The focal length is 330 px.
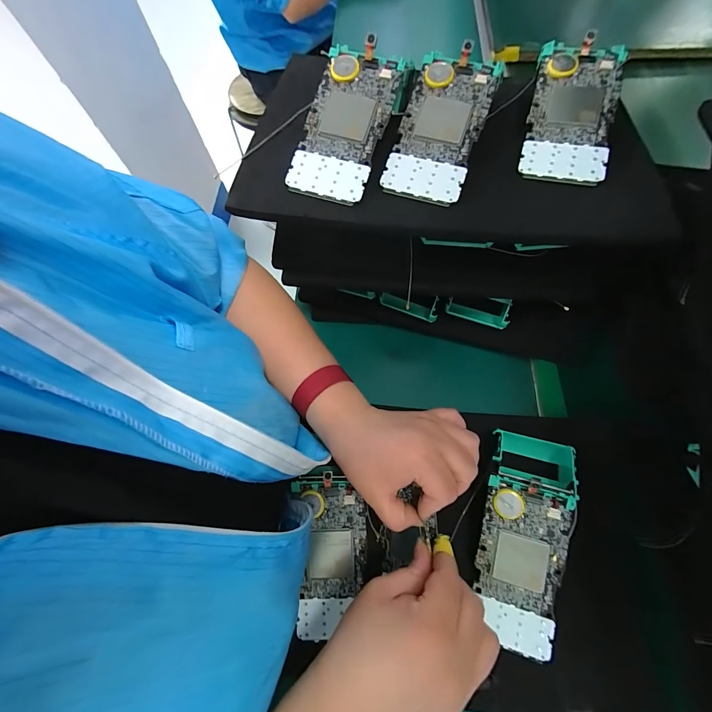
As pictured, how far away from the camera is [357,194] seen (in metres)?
0.27

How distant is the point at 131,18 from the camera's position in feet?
3.31

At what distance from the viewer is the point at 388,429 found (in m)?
0.27

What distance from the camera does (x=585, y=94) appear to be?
0.29 m

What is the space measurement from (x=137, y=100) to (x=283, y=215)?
1.38 meters

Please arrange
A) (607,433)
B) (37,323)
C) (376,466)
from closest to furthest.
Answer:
(37,323)
(376,466)
(607,433)

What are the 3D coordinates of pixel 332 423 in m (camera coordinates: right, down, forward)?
(-0.020, 0.057, 0.278)

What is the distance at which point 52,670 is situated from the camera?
0.14 meters

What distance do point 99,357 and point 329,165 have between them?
0.22m

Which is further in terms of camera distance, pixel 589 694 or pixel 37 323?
pixel 589 694

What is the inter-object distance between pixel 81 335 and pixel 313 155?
0.22 metres

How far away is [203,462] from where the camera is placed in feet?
0.64

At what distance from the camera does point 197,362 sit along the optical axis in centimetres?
21.7

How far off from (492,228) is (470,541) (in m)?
0.28

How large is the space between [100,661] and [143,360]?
5.52 inches

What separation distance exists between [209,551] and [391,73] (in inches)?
14.71

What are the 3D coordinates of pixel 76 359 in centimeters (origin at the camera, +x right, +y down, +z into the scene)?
(-13.6, 0.1, 16.2)

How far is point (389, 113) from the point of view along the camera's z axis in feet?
0.92

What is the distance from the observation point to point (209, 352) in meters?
0.23

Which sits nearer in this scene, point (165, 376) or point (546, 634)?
point (165, 376)

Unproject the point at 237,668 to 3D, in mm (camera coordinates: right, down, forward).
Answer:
(-67, 177, 188)

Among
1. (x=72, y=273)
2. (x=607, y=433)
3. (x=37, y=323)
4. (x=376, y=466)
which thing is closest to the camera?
(x=37, y=323)

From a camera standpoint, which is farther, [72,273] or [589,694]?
[589,694]
